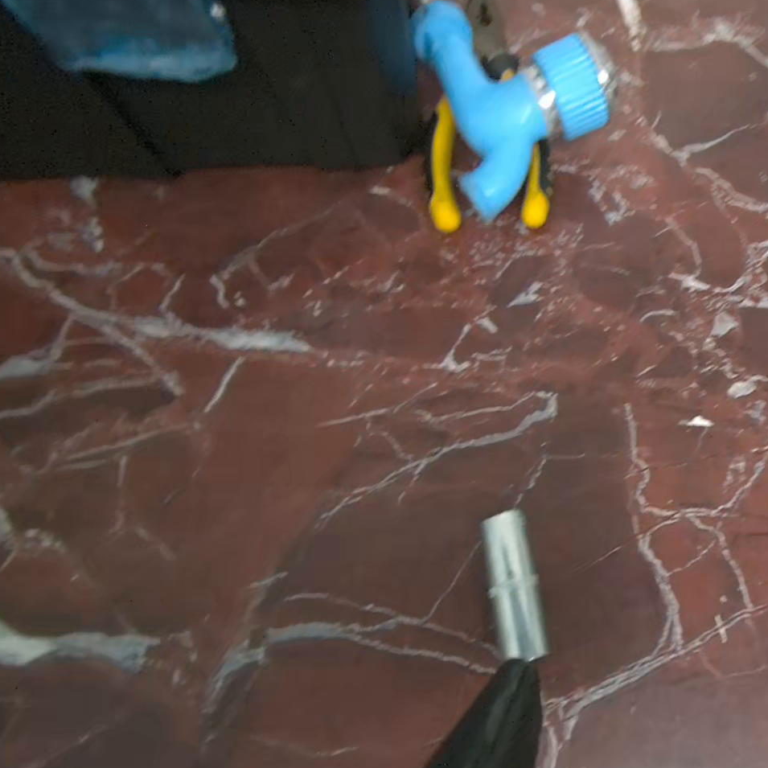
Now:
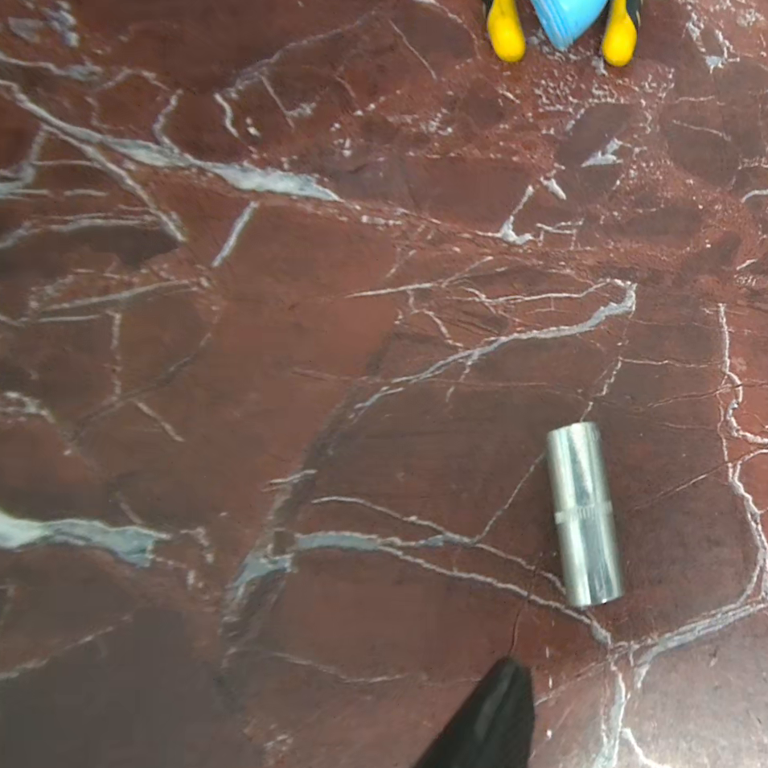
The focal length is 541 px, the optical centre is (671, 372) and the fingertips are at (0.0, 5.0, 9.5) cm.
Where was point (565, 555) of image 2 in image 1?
[499, 624]
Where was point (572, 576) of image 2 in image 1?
[505, 641]
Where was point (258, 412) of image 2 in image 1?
[239, 528]
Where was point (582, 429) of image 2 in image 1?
[510, 515]
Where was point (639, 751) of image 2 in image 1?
out of view
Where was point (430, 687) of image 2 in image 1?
[382, 755]
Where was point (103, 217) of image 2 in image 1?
[115, 381]
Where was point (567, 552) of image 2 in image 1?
[500, 621]
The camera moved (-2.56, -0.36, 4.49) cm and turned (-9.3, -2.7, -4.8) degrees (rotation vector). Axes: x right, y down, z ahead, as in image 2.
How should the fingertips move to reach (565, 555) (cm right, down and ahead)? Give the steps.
In image 1: (499, 624)
Lens distortion: small, but non-square pixels can throw off triangulation
Depth: about 15.3 cm
Right of the camera: about -3.0 cm
Down from the camera: about 4.9 cm
Offset = (right, down, depth) - fingertips = (-3.0, 4.9, 15.3) - (0.0, 5.0, 9.5) = (-3.0, -0.1, 5.8) cm
Between the fingers? no
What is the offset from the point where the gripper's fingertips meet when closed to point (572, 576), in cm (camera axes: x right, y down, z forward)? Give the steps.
In image 1: (505, 641)
Lens distortion: small, but non-square pixels can throw off triangulation
Depth: about 15.1 cm
Right of the camera: about -2.8 cm
Down from the camera: about 5.3 cm
Offset = (right, down, depth) - fingertips = (-2.8, 5.3, 15.1) - (0.0, 5.0, 9.5) = (-2.8, 0.3, 5.6) cm
Between the fingers? no
